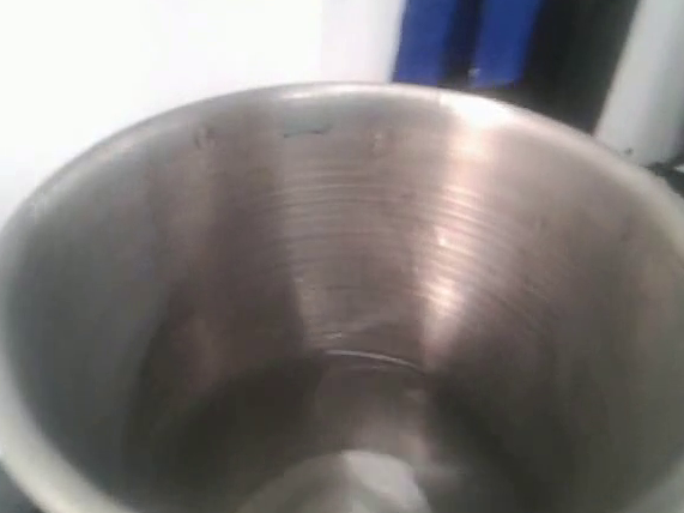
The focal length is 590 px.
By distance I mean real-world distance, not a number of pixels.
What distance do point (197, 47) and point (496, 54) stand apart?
4.552 ft

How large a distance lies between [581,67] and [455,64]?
0.74 m

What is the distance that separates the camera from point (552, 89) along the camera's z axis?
204.6 cm

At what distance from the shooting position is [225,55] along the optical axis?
47.6 centimetres

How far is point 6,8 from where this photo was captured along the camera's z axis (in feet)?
1.18

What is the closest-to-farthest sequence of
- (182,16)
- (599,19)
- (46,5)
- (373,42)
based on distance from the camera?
(46,5) → (182,16) → (373,42) → (599,19)

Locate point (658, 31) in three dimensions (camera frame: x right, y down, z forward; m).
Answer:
(1.181, -0.840, 2.203)

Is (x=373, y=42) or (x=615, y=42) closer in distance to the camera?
(x=373, y=42)

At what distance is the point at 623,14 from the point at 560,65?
0.34 meters

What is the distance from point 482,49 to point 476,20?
8.1 centimetres

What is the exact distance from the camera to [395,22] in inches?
23.09

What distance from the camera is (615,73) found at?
2161mm

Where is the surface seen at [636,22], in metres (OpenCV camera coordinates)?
(1.052, -0.837, 2.103)

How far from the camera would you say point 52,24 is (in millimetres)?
382

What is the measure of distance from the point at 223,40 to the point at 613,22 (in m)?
2.03

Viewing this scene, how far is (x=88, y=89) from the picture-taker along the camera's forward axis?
16.42 inches

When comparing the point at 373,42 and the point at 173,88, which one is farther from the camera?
the point at 373,42

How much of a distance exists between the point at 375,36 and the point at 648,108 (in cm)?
225.8

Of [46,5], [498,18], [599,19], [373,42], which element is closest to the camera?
[46,5]

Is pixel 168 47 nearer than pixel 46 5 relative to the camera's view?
No

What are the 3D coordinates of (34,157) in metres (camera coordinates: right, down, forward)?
(-0.217, -0.070, 0.416)

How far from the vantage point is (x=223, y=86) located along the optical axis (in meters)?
0.49

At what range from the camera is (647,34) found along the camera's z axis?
2.16m
